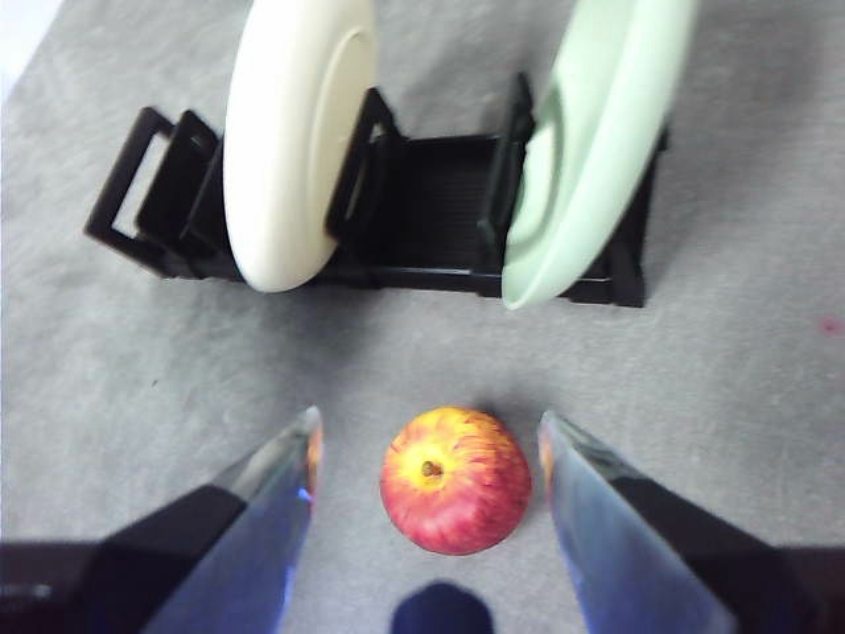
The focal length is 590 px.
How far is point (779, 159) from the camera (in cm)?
33.4
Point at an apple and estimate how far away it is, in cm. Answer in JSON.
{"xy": [456, 476], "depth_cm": 27.7}
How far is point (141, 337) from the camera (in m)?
0.495
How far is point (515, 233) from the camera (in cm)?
36.7
